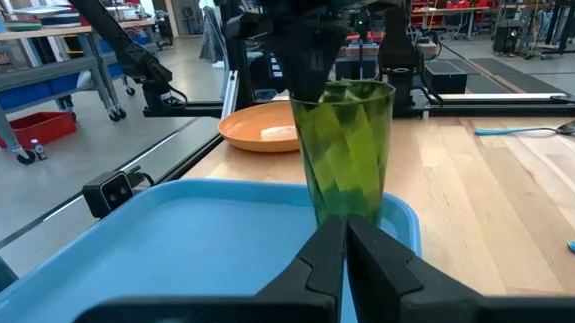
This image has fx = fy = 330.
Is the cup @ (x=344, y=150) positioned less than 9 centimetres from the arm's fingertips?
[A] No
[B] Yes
[A] No

